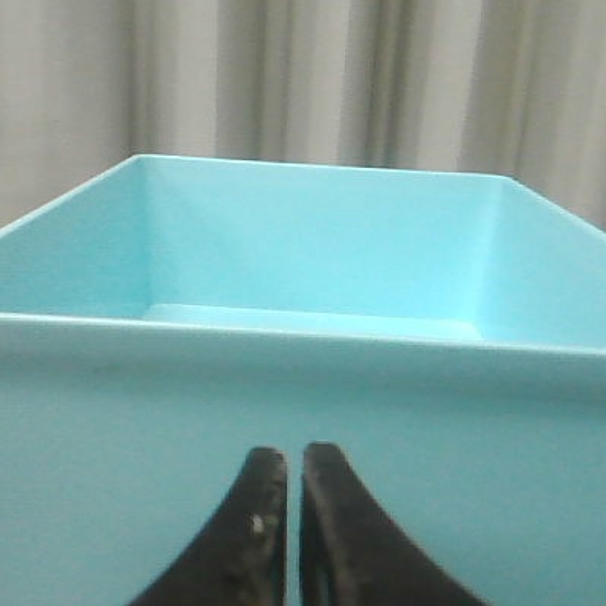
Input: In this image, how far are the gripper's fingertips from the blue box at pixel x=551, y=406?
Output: 10.2 cm
